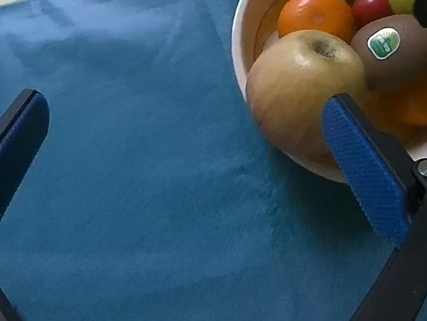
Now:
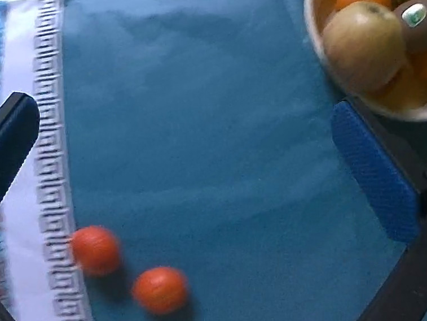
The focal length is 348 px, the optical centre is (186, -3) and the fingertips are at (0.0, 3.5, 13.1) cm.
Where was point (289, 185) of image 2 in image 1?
[209, 257]
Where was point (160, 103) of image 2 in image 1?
[53, 154]
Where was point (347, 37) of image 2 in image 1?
[276, 89]
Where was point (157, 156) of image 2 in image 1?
[50, 217]
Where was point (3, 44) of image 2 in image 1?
out of view
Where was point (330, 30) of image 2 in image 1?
[254, 75]
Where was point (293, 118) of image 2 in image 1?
[215, 176]
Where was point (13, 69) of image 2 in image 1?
out of view
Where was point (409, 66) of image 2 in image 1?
[377, 108]
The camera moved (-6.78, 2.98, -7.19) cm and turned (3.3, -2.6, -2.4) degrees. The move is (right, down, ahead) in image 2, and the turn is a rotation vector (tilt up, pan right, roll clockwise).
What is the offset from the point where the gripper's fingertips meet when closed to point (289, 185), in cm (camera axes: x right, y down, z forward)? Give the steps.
Match in image 1: (209, 257)
Lens distortion: too large to triangulate
Depth ≈ 23.9 cm
Right of the camera ≈ 8.2 cm
Down from the camera ≈ 14.9 cm
Offset = (right, down, depth) - fingertips = (8.2, 14.9, 23.9) - (0.0, 3.5, 13.1) = (8.2, 11.4, 10.8) cm
Would the fingertips close on that exact spot? no
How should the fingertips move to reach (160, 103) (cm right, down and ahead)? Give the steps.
Match in image 1: (53, 154)
Lens distortion: too large to triangulate
Depth ≈ 28.8 cm
Right of the camera ≈ -2.3 cm
Down from the camera ≈ 9.1 cm
Offset = (right, down, depth) - fingertips = (-2.3, 9.1, 28.8) - (0.0, 3.5, 13.1) = (-2.3, 5.6, 15.7) cm
Would the fingertips close on that exact spot? no
